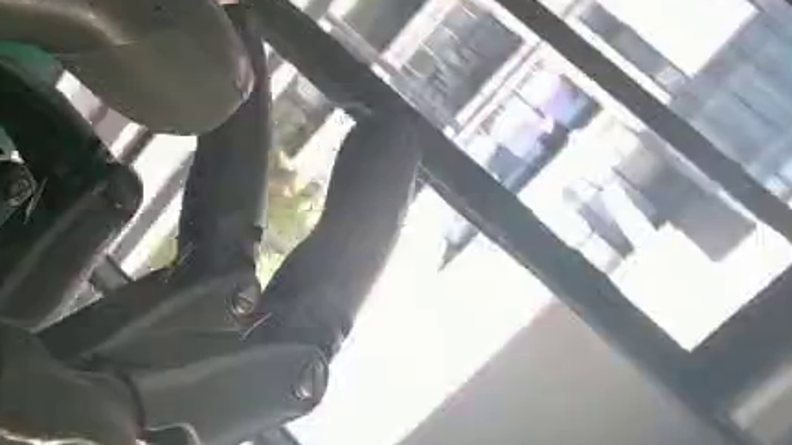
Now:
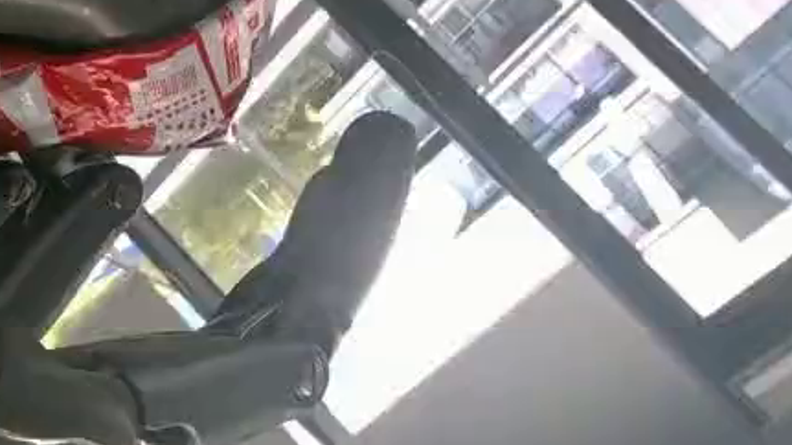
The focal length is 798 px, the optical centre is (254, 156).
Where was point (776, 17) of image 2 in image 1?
[730, 44]
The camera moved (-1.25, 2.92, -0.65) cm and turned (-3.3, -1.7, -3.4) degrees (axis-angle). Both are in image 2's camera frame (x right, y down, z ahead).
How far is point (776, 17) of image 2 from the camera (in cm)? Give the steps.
Match in image 1: (730, 44)
Lens distortion: small
With the camera's turn undone = (730, 44) rotated by (3.3, 1.7, 3.4) degrees = (775, 24)
Parallax in y = 24 − 17 = 7 px, too small to triangulate
Depth ≈ 254.9 cm
